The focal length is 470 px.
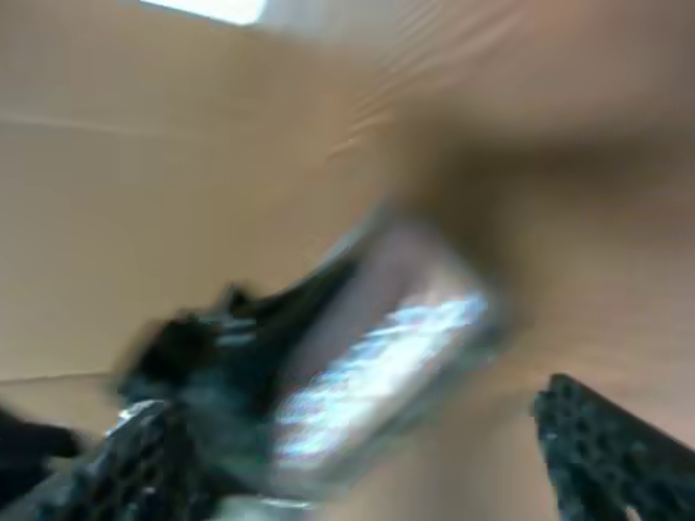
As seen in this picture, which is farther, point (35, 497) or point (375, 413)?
point (375, 413)

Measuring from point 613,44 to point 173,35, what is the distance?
710 mm

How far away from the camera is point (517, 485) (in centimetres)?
28.5

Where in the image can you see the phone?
[384, 340]

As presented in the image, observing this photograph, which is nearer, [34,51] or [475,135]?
[475,135]

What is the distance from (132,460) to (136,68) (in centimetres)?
77.3

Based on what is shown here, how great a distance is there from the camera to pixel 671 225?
0.190 meters

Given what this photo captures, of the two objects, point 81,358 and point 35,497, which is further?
point 81,358

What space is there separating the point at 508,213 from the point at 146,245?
573 mm

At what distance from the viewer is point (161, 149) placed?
2.347 ft

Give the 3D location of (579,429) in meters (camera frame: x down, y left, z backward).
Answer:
(0.027, -0.037, -0.074)

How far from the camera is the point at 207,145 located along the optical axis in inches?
29.19

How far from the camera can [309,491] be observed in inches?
7.17

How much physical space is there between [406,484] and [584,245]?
300mm

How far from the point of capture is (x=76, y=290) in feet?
2.165

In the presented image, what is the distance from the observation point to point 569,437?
7.7cm

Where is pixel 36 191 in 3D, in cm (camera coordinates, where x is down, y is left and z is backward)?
(-9.7, 43.7, -65.2)

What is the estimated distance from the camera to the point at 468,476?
0.336 meters
